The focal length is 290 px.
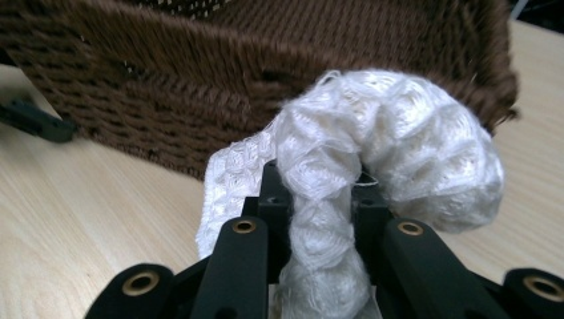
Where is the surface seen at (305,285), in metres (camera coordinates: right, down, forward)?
(0.006, 0.031, 0.073)

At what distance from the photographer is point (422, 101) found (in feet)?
0.25

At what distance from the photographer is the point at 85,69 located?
0.16 m

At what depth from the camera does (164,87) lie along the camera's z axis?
0.500 feet

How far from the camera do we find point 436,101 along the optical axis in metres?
0.08

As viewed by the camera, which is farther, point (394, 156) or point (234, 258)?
point (394, 156)

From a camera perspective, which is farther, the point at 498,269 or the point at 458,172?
the point at 498,269

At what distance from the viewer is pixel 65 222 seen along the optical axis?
0.19 metres

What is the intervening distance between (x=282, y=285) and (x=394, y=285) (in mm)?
29

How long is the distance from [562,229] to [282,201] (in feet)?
0.71

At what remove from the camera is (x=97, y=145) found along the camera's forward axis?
0.753 ft

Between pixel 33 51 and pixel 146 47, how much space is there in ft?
0.30

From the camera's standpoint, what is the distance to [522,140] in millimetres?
234

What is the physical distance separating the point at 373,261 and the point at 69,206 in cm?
20.7

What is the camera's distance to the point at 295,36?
0.32 metres

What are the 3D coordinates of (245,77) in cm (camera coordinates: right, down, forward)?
(-1.4, -3.2, 11.2)

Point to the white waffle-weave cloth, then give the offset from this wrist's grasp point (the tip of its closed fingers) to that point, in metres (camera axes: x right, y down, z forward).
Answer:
(371,165), offset (0.018, -0.007, -0.026)

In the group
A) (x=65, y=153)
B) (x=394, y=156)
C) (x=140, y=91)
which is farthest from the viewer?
(x=65, y=153)
